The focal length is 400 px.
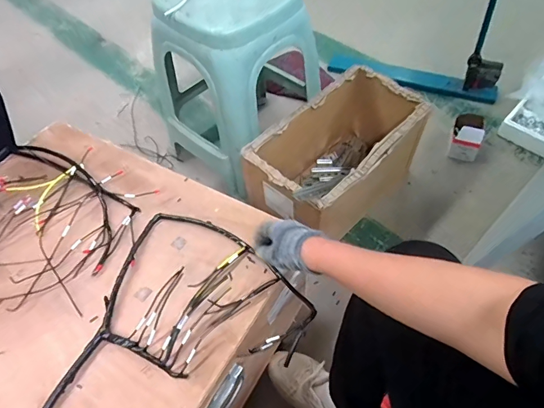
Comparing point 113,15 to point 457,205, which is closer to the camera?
point 457,205

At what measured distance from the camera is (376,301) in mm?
460

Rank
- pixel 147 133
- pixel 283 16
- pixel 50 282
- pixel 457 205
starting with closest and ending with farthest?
pixel 50 282, pixel 283 16, pixel 457 205, pixel 147 133

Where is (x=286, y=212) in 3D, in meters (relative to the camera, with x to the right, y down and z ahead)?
(0.034, 0.021, 0.955)

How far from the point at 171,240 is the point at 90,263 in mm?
140

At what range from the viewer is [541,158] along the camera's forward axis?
1.22m

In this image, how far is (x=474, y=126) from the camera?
116.7 centimetres

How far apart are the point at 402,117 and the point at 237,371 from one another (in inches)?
30.79

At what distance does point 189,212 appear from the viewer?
771 millimetres

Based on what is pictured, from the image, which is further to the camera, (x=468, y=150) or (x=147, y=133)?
(x=147, y=133)

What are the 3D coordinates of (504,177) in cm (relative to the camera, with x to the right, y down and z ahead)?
(70.4, -7.9, 118.6)

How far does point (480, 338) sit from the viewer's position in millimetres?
360

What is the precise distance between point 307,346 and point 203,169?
0.61 metres

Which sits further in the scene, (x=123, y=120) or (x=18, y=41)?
(x=18, y=41)

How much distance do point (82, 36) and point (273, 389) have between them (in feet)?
5.05

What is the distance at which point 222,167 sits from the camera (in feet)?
3.58

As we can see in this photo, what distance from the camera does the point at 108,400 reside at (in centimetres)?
57.3

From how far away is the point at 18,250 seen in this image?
727 millimetres

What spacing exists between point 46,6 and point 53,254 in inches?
65.50

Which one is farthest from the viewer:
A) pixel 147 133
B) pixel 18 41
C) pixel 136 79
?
pixel 18 41

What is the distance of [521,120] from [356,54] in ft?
2.06

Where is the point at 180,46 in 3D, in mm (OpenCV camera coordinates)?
(-202, -349, 917)

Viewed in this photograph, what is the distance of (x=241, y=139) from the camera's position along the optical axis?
39.27 inches
